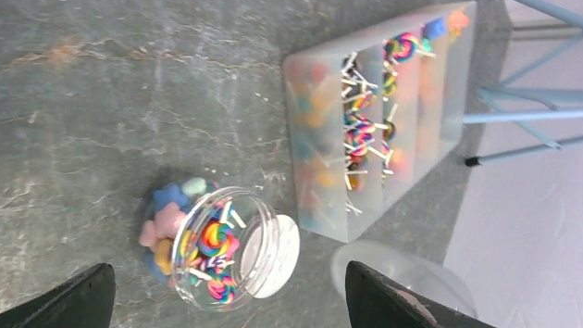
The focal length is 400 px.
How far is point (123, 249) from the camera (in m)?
0.27
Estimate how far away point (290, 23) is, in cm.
32.8
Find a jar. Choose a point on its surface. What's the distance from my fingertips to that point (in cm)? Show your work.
Where the fingertips would meet: at (227, 268), depth ≈ 14.9 cm
Jar: at (219, 242), depth ≈ 26.3 cm
Ahead = object depth − fingertip depth = 26.3 − 14.9 = 11.4 cm
Right of the fingertips ≈ -0.7 cm
Down from the fingertips ≈ -0.3 cm
Total distance = √(ahead² + right² + down²) = √(11.4² + (-0.7)² + (-0.3)²) = 11.4 cm
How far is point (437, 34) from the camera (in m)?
0.42
